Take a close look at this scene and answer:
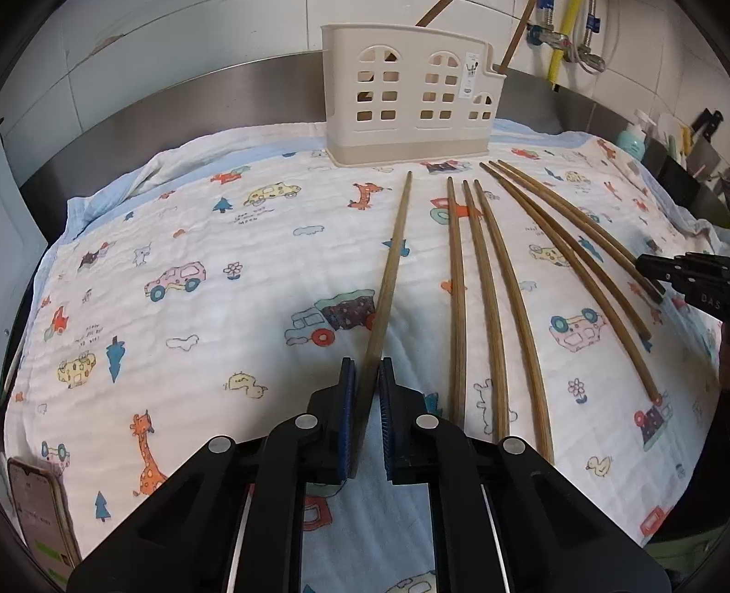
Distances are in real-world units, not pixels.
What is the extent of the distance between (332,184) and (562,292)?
204 millimetres

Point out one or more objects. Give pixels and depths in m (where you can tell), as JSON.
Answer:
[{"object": "phone", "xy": [41, 512]}, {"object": "beige utensil holder", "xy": [410, 94], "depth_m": 0.206}, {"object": "cartoon-print cloth", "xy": [190, 236], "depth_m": 0.193}]

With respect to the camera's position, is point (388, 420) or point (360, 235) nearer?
point (388, 420)

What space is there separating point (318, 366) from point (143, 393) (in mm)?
104

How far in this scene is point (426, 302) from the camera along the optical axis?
15.7 cm

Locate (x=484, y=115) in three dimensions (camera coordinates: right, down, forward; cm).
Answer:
(13.3, -20.2, 24.8)

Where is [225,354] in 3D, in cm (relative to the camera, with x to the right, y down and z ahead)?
(-7.3, 3.0, 13.4)

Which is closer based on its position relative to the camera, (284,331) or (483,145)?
(284,331)

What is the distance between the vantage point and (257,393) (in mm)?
122

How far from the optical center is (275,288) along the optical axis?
0.161 meters

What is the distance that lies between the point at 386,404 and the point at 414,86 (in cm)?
25.2

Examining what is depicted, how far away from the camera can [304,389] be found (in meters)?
0.125

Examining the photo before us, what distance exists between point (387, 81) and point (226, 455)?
0.268m

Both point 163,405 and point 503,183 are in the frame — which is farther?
point 503,183

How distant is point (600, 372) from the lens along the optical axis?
12.4 cm

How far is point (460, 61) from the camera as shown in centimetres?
18.3

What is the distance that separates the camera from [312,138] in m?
0.296

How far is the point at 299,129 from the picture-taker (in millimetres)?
295
